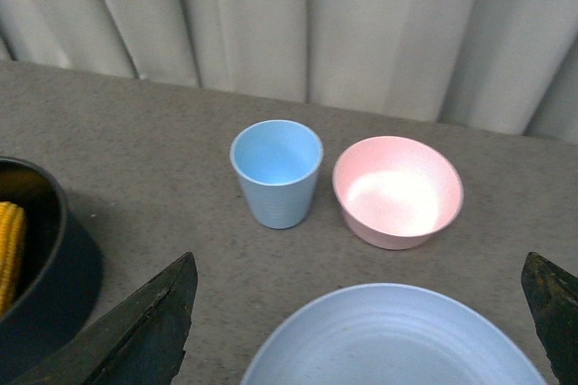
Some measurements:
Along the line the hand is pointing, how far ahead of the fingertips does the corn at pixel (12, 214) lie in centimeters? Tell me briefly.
That'd be 19.7 centimeters.
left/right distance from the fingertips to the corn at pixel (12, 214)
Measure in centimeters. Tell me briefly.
That's 27.1 centimeters left.
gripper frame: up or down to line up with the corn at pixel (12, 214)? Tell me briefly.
It's down in the gripper's frame.
